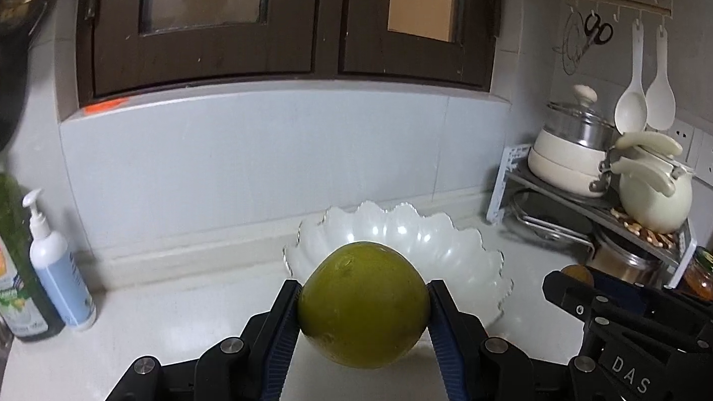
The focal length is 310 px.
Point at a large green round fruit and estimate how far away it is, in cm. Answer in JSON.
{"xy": [363, 304], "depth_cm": 8.9}
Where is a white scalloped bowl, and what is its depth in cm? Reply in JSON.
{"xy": [473, 248], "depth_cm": 43.1}
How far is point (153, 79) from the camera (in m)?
0.330
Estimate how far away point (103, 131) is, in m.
0.272
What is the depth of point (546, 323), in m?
0.363
